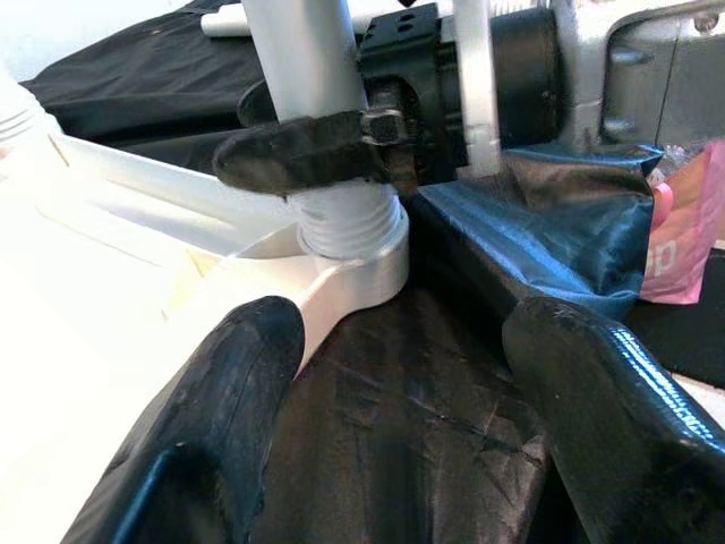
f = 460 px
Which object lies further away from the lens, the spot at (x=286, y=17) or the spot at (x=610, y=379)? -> The spot at (x=286, y=17)
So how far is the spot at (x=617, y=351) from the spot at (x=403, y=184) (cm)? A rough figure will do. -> ~10 centimetres
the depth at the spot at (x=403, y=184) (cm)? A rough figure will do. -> ~15 centimetres
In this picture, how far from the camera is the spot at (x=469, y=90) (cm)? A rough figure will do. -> ~13 centimetres
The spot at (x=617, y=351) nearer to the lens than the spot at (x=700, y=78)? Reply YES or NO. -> YES
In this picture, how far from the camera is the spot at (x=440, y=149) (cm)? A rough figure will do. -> ~15 centimetres
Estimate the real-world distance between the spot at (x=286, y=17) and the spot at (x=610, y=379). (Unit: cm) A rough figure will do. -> ~13 centimetres
